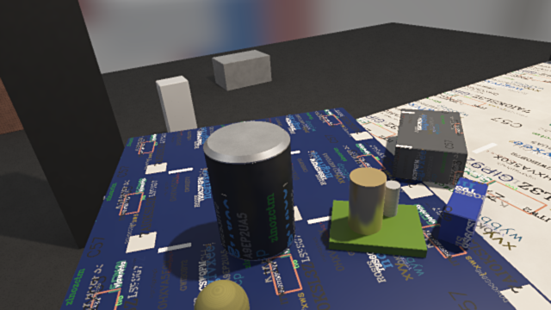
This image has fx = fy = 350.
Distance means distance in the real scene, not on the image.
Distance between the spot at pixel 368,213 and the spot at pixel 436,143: 151 mm
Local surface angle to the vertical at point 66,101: 0 deg
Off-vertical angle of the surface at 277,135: 90 deg
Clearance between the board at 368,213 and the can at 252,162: 33 mm
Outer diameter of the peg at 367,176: 32 mm
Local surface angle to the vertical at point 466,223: 1 deg
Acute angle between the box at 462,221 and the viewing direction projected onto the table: 39 deg
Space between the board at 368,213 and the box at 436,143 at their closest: 62 mm
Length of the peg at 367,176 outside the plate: 54 mm
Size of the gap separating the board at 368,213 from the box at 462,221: 14 mm
